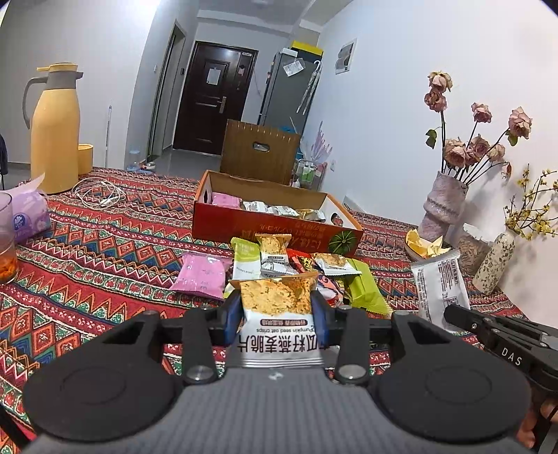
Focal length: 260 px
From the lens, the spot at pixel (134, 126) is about 96.5 inches away.
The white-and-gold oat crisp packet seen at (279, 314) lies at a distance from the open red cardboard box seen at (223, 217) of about 13.2 inches.
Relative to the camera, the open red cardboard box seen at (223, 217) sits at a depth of 17.3 inches.
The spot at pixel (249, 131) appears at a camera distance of 50.1 inches.
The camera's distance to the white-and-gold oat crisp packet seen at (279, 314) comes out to 4.9 inches.
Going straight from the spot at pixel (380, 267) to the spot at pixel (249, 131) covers 40.2 inches.
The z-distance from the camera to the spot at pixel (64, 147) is 17.0 inches.
